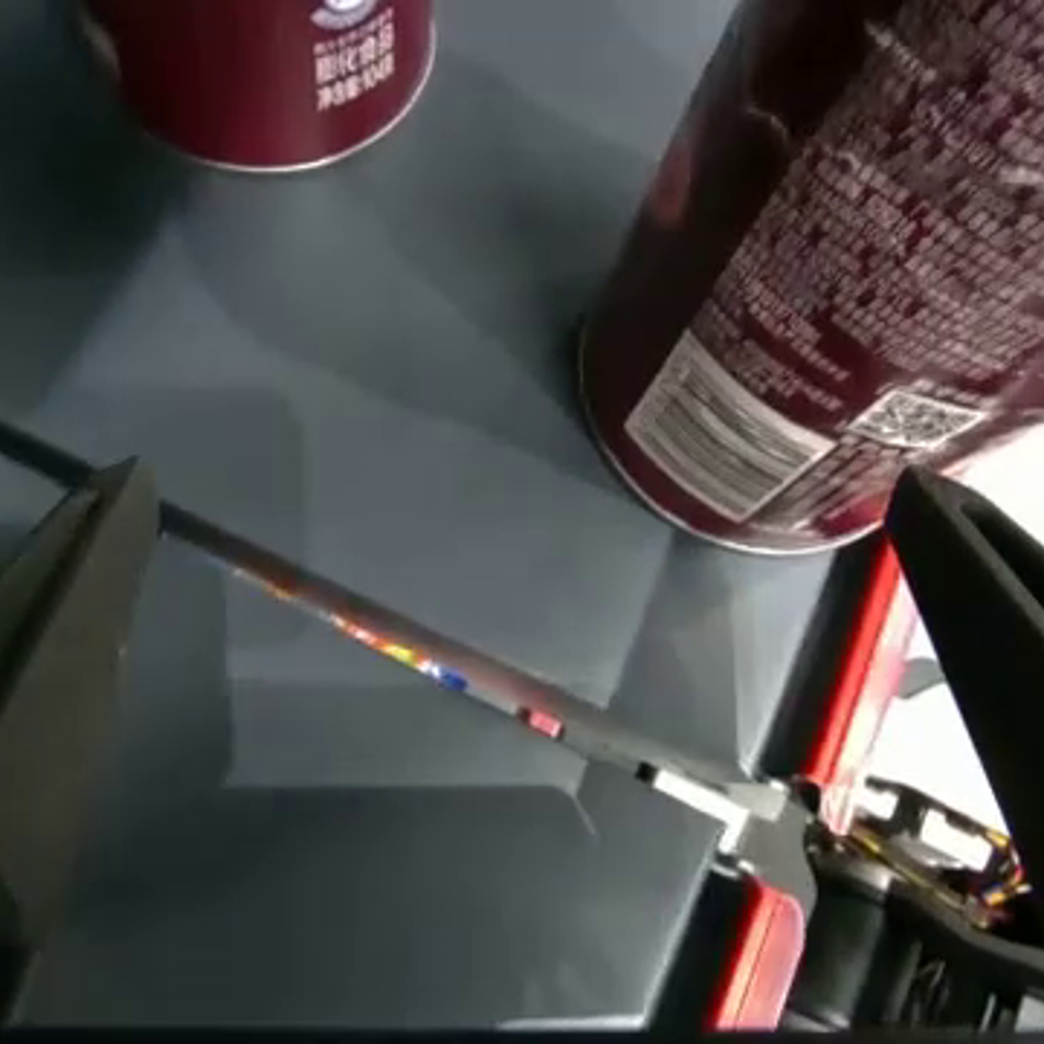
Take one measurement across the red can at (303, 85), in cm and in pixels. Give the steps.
Actual size ≈ 5.7 cm
Opposite edges: (120, 85), (421, 85)
Size in the image = 421 - 120 = 301 px
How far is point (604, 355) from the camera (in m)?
0.161
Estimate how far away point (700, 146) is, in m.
0.117
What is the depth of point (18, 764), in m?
0.085
